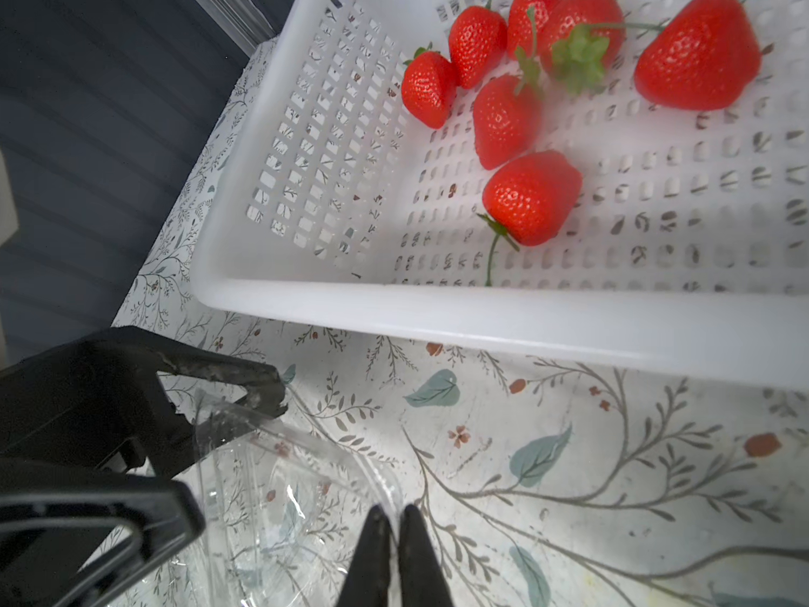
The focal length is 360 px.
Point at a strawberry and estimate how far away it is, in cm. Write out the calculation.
Location: (697, 68)
Edges: (667, 27), (740, 94)
Size in pixels = √((740 − 667)² + (94 − 27)²) = 99 px
Physical size ≈ 3.8 cm
Depth = focal length × physical size ÷ size in pixels = 360 × 3.8 ÷ 99 = 13.8 cm
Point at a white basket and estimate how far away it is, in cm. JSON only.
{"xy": [776, 195], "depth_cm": 14.1}
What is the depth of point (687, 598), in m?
0.122
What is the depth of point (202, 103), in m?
0.581
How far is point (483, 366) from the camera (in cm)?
19.0
